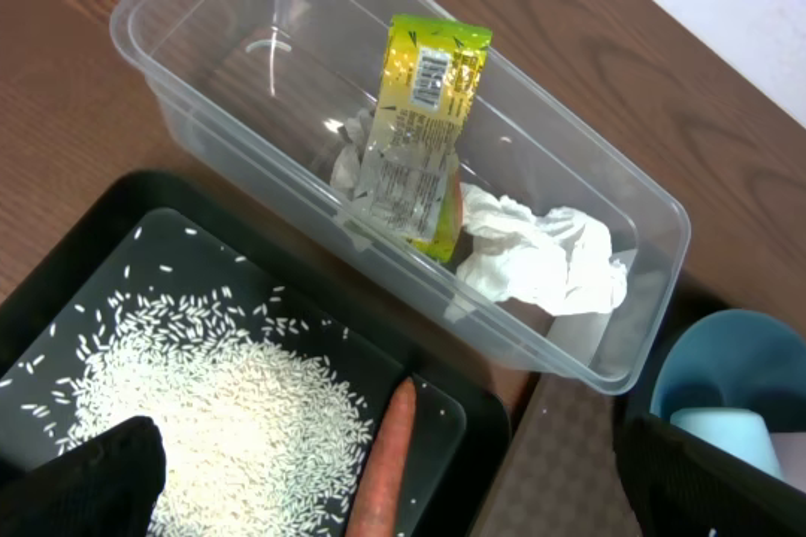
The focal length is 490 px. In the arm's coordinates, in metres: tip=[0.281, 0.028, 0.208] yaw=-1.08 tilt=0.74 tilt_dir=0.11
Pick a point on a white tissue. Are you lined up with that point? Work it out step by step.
White tissue: at (538, 263)
Going straight down, the gripper lands at: (271, 395)
Gap right in the image ≈ 0.153 m
Gap up in the image ≈ 0.081 m
Image right, in the arm's axes = (cos(yaw), sin(yaw)) = (cos(-1.08), sin(-1.08)) = (0.471, -0.882)
Image up, in the arm's axes = (-sin(yaw), cos(yaw)) = (0.882, 0.471)
Move = gap right * image right + gap up * image up = 0.153 * (0.471, -0.882) + 0.081 * (0.882, 0.471) = (0.144, -0.097) m
New position = tip + move = (0.281, 0.028) + (0.144, -0.097) = (0.425, -0.069) m
Distance to move = sqrt(0.144^2 + (-0.097)^2) = 0.174 m
Lined up (within 0.02 m)? 0.174 >= 0.02, so no
